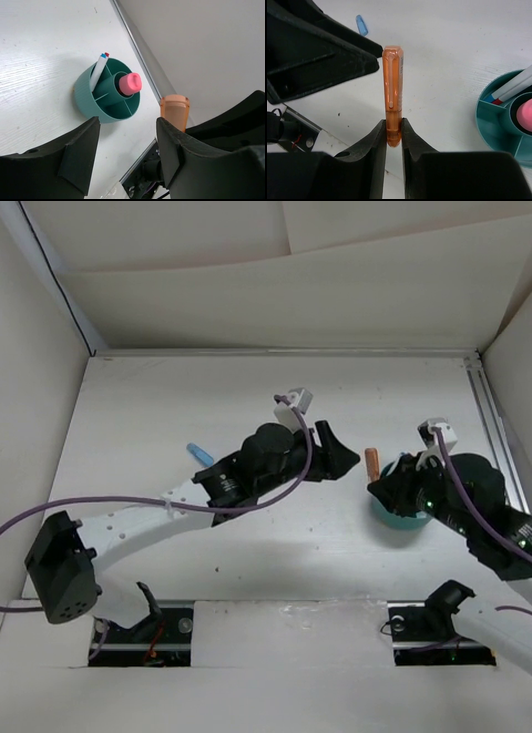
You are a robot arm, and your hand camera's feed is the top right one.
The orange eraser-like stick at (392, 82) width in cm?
1.3 cm
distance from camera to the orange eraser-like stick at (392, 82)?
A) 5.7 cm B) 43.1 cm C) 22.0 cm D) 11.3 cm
D)
